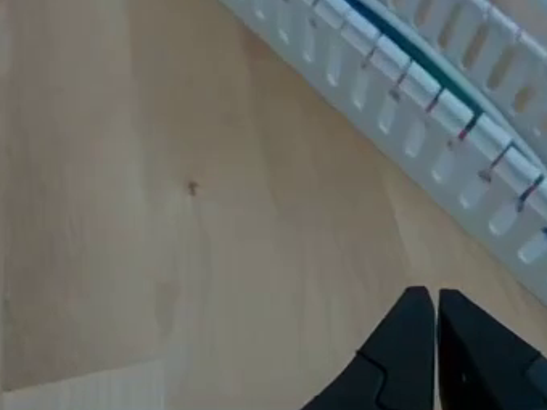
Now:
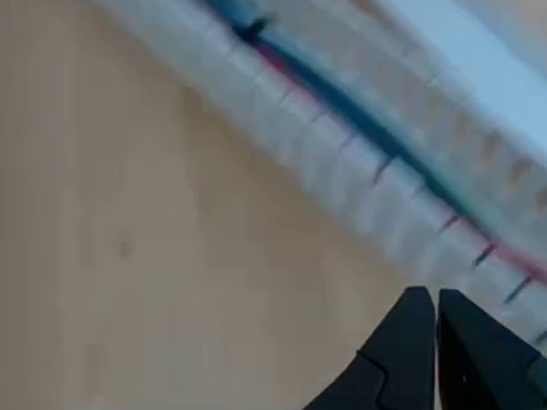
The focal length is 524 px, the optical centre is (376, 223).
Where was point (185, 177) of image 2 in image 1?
[249, 121]
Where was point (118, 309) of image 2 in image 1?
[190, 249]
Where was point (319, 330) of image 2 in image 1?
[389, 279]
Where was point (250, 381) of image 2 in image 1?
[325, 326]
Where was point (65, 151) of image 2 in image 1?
[124, 85]
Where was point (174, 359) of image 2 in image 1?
[250, 300]
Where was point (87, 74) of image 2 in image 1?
[142, 6]
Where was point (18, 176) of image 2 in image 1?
[77, 107]
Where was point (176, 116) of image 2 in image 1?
[236, 57]
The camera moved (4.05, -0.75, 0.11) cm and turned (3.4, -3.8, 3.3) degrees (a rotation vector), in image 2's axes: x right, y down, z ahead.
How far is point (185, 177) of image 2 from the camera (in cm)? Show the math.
In image 1: (249, 121)
Lens distortion: small
Without the rotation = (249, 121) rotated by (-3.4, 3.8, -3.3) degrees = (282, 160)
Shift in x = 282 - 185 = 97 px
Pixels from centre = 282 - 376 = -94 px
Depth = (focal length · move right - pixels from centre · move ahead) / shift = (524 · 4.05 - (-94) · 0.11) / 97 = (2122.2 - (-10.34)) / 97 = 2132.54 / 97 = 22.0 cm
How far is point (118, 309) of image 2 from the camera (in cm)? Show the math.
In image 1: (190, 249)
Lens distortion: small
Without the rotation = (190, 249) rotated by (-3.4, 3.8, -3.3) degrees = (230, 289)
Shift in x = 230 - 118 = 112 px
Pixels from centre = 230 - 376 = -146 px
Depth = (focal length · move right - pixels from centre · move ahead) / shift = (524 · 4.05 - (-146) · 0.11) / 112 = (2122.2 - (-16.06)) / 112 = 2138.26 / 112 = 19.1 cm
